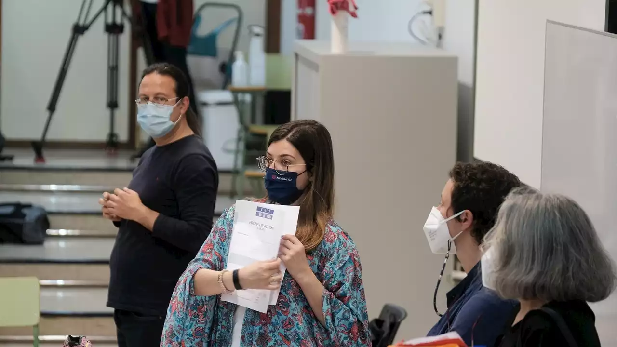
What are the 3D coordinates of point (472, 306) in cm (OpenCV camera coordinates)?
(36, 29, 356)

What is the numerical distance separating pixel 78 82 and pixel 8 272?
454 cm

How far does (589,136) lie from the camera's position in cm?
421

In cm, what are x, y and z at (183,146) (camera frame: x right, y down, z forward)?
(-43, -9, 553)

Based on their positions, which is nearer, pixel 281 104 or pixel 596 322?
pixel 596 322

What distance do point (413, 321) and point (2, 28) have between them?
25.9ft

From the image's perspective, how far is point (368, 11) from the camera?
11797mm

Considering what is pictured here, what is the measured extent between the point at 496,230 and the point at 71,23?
11.7 metres

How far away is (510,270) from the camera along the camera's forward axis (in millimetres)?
3098

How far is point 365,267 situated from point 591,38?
3465 mm

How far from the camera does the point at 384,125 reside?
24.3ft

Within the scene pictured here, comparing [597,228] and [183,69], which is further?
[183,69]

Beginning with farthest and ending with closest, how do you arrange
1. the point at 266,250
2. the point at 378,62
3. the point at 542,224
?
the point at 378,62 > the point at 266,250 > the point at 542,224

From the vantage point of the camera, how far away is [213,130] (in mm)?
13477

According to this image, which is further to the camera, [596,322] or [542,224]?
[596,322]

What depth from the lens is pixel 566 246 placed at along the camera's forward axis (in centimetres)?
303

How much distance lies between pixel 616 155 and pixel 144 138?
10927 mm

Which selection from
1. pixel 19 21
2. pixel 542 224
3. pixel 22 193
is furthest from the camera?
pixel 19 21

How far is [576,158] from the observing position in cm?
438

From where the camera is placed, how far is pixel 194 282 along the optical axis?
12.7 feet

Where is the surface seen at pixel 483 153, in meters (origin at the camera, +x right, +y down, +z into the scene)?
(0.73, -0.09, 6.72)

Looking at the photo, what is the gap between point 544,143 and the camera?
4.98 m

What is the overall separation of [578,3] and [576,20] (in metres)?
0.06
